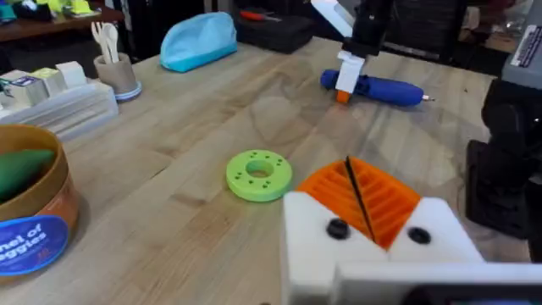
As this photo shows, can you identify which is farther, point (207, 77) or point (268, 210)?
point (207, 77)

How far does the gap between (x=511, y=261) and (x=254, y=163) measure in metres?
0.319

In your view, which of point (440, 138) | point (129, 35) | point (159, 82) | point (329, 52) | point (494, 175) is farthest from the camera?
point (129, 35)

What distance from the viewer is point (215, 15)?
0.731 metres

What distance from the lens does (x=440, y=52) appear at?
1484 mm

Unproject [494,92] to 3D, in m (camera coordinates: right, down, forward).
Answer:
(0.268, -0.075, 0.365)

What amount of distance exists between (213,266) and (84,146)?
286 mm

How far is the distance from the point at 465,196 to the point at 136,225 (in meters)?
0.427

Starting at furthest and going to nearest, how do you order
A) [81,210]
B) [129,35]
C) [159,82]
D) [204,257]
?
[129,35]
[159,82]
[81,210]
[204,257]

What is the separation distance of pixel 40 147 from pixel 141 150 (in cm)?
14.4

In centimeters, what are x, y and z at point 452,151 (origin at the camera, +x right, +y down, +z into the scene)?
(30.4, -0.7, 50.9)

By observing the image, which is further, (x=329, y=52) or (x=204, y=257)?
(x=329, y=52)

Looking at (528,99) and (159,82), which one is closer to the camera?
(528,99)

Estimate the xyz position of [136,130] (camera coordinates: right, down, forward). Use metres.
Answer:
(-0.212, -0.040, 0.497)

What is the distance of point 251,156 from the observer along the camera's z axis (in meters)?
0.434

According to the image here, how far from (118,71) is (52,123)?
0.141m

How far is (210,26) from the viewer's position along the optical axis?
28.34 inches

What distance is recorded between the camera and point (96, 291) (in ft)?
0.939

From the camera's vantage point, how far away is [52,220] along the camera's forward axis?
0.912 feet

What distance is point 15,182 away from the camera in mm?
274

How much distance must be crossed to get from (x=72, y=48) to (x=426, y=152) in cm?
339.6

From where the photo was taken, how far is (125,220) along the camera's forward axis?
353 mm

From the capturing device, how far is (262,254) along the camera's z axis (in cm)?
33.0
